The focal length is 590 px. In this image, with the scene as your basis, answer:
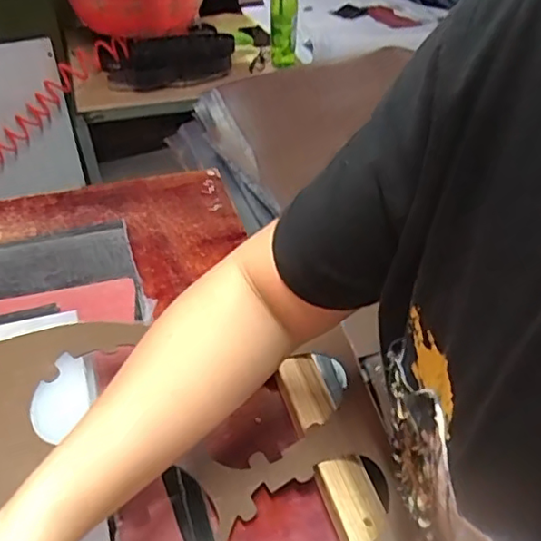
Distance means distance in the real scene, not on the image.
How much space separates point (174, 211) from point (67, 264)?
148mm

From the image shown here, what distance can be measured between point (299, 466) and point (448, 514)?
0.20m

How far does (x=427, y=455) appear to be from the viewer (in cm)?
26.9

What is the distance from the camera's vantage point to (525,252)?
8.61 inches

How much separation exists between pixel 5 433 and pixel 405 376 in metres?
0.28

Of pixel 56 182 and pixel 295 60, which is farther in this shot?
pixel 56 182

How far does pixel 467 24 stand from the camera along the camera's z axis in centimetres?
23.1

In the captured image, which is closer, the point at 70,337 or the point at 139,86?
the point at 70,337

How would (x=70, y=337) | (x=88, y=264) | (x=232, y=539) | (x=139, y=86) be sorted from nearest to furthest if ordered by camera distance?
(x=232, y=539) < (x=70, y=337) < (x=88, y=264) < (x=139, y=86)

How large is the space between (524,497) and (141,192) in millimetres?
618

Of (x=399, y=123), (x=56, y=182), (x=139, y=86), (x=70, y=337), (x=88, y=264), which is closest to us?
(x=399, y=123)

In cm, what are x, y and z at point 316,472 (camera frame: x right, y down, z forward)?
(3.3, 14.7, 42.1)

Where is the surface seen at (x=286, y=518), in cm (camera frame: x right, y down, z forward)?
(1.1, 17.9, 41.6)

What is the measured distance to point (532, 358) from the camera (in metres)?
0.21

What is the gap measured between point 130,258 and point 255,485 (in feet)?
1.01

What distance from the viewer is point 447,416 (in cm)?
24.7

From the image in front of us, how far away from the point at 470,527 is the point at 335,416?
0.709ft

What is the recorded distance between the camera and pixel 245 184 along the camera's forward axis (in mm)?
1041

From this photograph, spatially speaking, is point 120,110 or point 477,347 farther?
point 120,110

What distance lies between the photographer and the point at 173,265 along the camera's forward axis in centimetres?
63.3

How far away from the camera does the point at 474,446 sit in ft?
0.75

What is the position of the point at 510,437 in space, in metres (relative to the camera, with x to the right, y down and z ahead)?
(0.089, 0.062, 0.214)

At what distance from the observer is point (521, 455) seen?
208 mm
